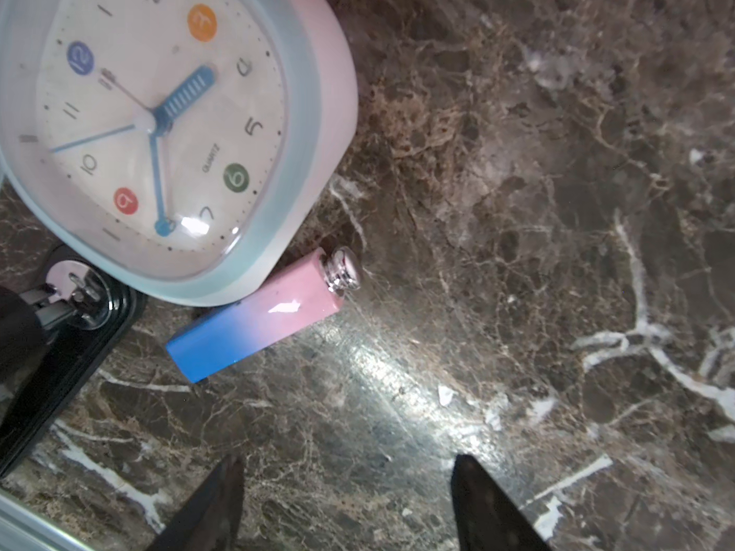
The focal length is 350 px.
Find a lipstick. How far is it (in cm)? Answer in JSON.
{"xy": [258, 314], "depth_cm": 12.6}
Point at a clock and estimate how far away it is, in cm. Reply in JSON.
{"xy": [161, 118], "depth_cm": 9.6}
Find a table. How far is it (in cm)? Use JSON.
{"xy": [564, 233], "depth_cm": 12.6}
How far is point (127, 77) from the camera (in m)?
0.09
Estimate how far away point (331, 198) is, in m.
0.13
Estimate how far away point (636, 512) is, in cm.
16.1
